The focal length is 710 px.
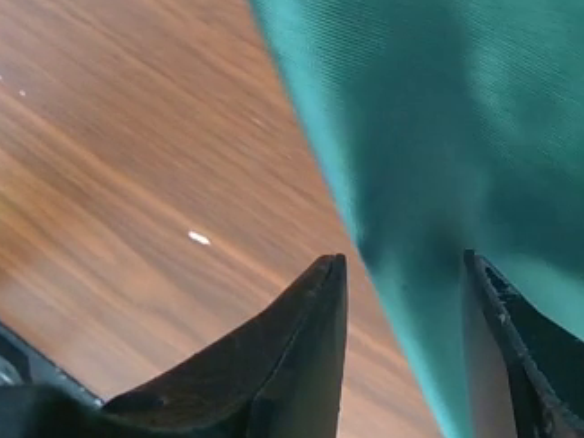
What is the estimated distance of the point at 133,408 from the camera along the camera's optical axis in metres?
0.076

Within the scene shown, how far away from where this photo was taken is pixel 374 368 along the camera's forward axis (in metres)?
0.222

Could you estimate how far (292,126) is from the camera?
16.9cm

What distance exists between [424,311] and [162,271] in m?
0.123

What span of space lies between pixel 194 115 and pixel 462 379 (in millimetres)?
99

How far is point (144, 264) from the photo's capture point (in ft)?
0.894

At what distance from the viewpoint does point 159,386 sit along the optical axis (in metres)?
0.084

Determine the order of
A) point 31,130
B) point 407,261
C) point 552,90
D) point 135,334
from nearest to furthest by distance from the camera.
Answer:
point 552,90, point 407,261, point 31,130, point 135,334

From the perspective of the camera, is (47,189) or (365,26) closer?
(365,26)

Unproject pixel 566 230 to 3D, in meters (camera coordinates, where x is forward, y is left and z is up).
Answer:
(0.135, -0.055, -0.002)

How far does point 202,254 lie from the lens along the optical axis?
0.785 ft

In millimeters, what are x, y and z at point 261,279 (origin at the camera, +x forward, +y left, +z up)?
(227, 9, -19)

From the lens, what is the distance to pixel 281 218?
0.198m

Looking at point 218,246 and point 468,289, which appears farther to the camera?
point 218,246

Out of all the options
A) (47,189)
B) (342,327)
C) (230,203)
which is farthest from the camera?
(47,189)

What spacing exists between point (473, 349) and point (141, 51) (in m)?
0.117

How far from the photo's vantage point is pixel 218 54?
169 millimetres

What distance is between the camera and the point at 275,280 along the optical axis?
0.731 feet

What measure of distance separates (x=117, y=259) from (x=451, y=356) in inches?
5.93

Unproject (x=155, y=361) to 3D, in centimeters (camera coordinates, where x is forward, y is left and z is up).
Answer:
(33.7, 6.0, -6.4)

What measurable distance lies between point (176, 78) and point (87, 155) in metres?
0.071

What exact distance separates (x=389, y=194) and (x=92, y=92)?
4.05 inches

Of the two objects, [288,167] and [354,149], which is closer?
[354,149]
